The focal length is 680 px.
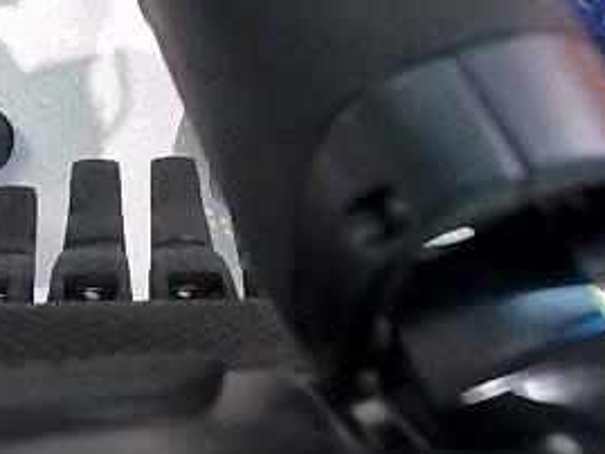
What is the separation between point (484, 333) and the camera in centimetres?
6.2

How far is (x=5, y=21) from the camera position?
0.506 meters

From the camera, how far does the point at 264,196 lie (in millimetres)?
62

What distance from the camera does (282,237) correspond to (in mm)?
62

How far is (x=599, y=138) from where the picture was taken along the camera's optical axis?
57 mm

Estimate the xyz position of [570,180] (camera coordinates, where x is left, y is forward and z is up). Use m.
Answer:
(-0.019, 0.056, 0.004)

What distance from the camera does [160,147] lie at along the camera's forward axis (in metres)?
0.579

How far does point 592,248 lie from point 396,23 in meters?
0.026

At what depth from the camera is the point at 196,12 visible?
0.215 feet

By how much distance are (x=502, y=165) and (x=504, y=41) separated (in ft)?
0.035

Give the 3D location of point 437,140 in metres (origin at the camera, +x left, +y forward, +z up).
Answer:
(-0.010, 0.054, 0.007)

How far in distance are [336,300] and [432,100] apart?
1.8 cm

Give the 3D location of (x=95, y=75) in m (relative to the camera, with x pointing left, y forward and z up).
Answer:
(0.172, 0.545, 0.126)

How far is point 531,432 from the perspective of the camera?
0.199 feet

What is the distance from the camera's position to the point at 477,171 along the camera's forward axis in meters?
0.053

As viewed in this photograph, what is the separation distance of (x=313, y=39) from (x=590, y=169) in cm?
2.3
